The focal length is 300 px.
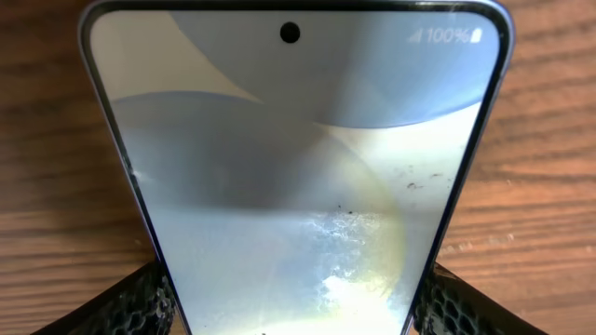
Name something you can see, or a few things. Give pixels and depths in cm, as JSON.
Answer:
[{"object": "phone", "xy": [298, 167], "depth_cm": 6.4}]

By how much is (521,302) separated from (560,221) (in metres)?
0.049

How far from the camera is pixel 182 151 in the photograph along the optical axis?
0.206ft

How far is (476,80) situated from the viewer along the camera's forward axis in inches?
2.14

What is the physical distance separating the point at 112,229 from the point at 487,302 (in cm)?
9.8

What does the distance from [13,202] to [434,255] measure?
11.0cm

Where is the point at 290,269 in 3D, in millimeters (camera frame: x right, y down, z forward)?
(-2, 27, 80)

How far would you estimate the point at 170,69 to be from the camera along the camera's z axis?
5.4cm

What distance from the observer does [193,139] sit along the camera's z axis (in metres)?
0.061

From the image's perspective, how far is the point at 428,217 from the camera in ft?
0.232

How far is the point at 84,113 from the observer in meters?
0.067

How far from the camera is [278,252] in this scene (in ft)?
0.252

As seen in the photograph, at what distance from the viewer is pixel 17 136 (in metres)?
0.068

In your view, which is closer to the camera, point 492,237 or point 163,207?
point 163,207

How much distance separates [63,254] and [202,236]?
5.0 centimetres

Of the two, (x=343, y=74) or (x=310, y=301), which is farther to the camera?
(x=310, y=301)

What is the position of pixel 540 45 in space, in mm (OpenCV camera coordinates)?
(55, -28, 68)

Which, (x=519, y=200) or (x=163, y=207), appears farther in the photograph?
(x=519, y=200)
